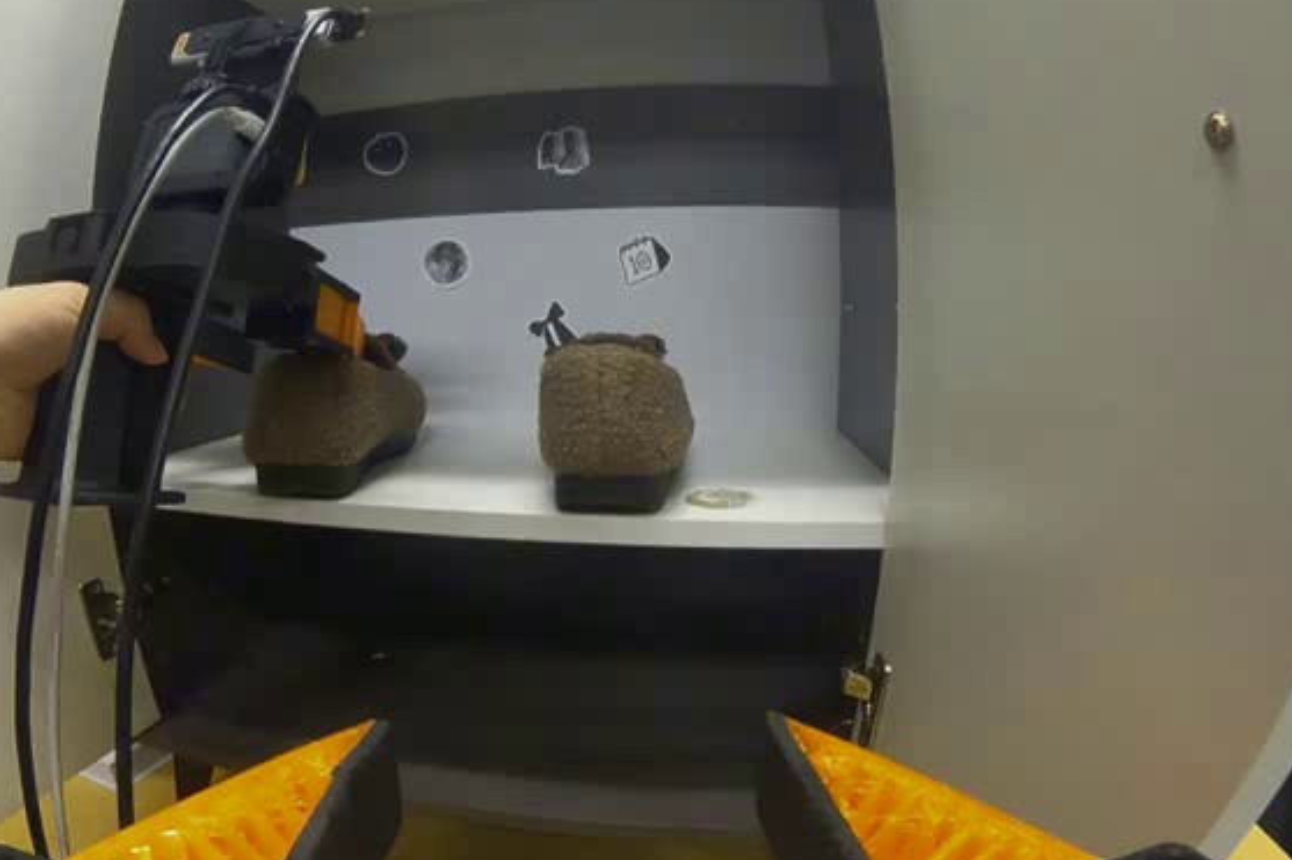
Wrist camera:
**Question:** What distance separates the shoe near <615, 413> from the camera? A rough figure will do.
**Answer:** The range from the camera to the shoe near <615, 413> is 35 cm.

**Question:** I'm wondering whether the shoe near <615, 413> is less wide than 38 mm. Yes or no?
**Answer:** no

